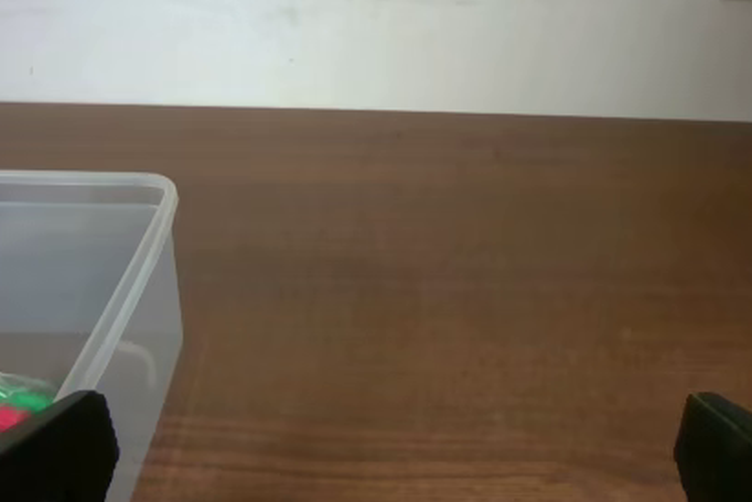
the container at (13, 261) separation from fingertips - 29.1 cm
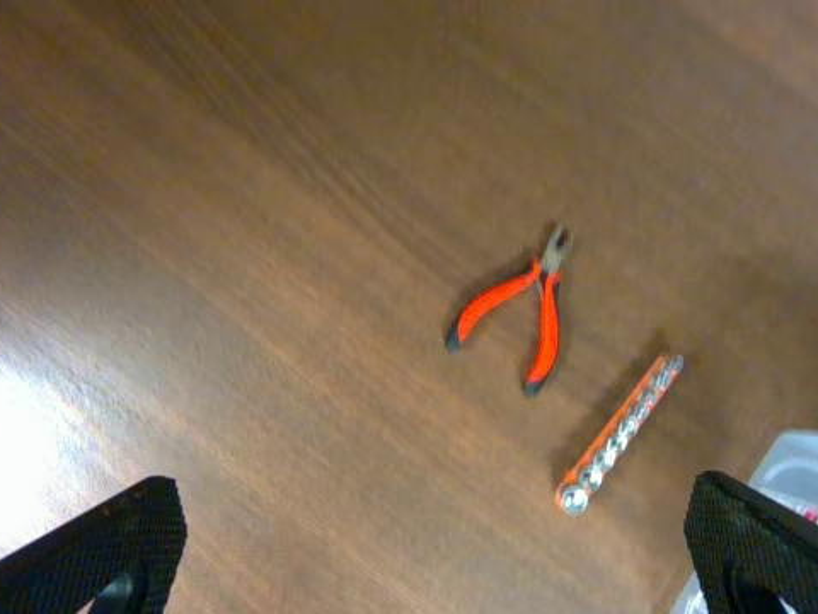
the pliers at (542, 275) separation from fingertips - 28.9 cm
